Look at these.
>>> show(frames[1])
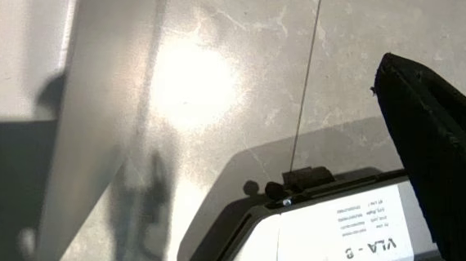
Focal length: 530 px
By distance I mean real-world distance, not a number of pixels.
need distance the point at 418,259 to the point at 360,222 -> about 8.1 cm
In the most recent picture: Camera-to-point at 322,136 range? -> about 91.4 cm
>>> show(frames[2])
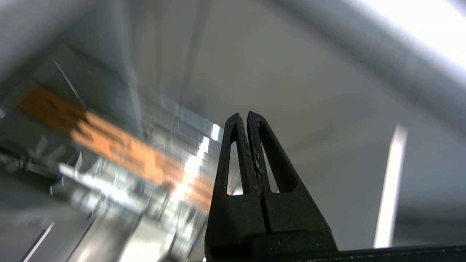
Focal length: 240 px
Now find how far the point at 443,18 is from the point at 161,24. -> about 41.2 cm
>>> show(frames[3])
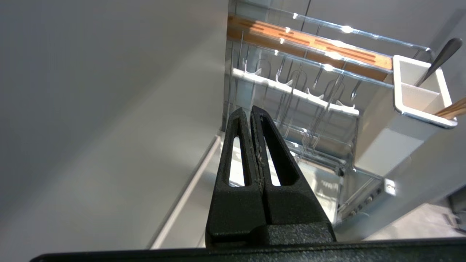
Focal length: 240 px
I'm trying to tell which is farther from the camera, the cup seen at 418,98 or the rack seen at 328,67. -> the rack
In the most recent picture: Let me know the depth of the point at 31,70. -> about 10.9 cm
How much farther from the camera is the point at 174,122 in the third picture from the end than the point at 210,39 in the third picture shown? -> 59.8 cm
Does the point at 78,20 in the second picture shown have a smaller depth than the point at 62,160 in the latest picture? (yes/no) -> no
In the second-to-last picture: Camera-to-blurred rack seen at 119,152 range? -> about 37.7 cm
